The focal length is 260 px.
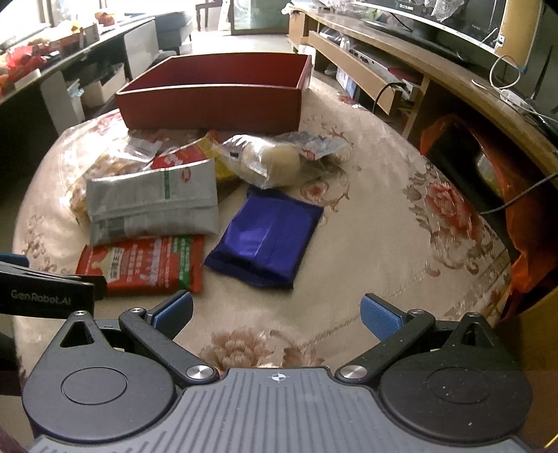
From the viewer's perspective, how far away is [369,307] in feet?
0.38

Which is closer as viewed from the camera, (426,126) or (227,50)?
(426,126)

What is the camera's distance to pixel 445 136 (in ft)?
1.27

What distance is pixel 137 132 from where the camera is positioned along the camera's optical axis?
342 millimetres

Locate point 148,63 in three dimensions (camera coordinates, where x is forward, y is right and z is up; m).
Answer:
(1.101, -0.743, 0.973)

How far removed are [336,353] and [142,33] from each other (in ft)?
5.18

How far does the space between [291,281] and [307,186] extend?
0.374 ft

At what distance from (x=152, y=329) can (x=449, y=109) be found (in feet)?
1.80

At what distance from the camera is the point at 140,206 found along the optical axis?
0.702 ft

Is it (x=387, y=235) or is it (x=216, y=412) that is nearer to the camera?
(x=216, y=412)

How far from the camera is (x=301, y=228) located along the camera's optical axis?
23.4cm

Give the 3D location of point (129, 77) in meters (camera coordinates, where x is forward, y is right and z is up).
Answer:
(0.907, -0.700, 0.742)

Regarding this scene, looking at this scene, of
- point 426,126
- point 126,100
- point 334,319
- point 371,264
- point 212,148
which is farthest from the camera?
point 426,126

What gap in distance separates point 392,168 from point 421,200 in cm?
5.8

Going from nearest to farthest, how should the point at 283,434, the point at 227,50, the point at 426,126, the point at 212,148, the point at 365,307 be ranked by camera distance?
the point at 283,434
the point at 365,307
the point at 212,148
the point at 426,126
the point at 227,50

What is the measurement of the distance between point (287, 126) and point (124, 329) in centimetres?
30.3

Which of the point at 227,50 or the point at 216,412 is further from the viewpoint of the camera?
the point at 227,50

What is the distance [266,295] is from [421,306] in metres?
0.14

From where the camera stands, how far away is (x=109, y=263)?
0.20 metres

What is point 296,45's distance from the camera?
4.128 feet

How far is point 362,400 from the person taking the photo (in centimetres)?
4.6

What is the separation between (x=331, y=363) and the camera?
177 millimetres

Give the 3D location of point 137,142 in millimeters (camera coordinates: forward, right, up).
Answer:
(305, -196, 129)
